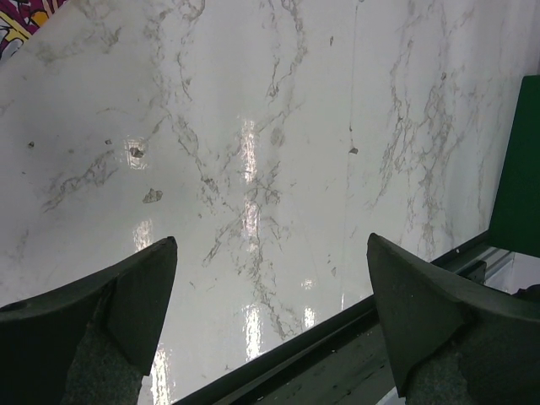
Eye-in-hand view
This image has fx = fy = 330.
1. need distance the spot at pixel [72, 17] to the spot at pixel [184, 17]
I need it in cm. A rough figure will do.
approximately 5 centimetres
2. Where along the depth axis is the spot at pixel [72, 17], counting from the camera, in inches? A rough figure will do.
approximately 6 inches
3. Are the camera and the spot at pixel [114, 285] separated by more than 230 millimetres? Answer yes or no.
no
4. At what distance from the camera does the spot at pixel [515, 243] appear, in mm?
approximately 534 millimetres
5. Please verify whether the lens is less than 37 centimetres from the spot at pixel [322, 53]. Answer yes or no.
yes
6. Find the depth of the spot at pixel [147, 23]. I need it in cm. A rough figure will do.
approximately 16 centimetres
